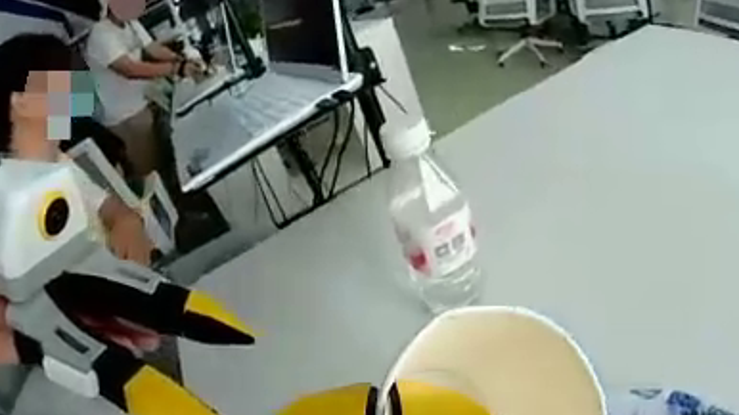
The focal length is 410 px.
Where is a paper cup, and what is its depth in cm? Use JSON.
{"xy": [502, 356], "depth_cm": 11.3}
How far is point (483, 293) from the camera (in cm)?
34.1
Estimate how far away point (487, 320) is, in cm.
11.0
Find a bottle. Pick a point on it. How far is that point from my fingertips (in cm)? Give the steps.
Where the fingertips would meet: at (405, 366), depth ≈ 12.8 cm
Bottle: at (431, 215), depth ≈ 26.7 cm
Ahead = object depth − fingertip depth = 26.7 − 12.8 = 13.9 cm
Right of the fingertips ≈ 2.8 cm
Down from the fingertips ≈ -4.6 cm
Total distance = √(ahead² + right² + down²) = √(13.9² + 2.8² + (-4.6)²) = 14.9 cm
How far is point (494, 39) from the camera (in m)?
3.76
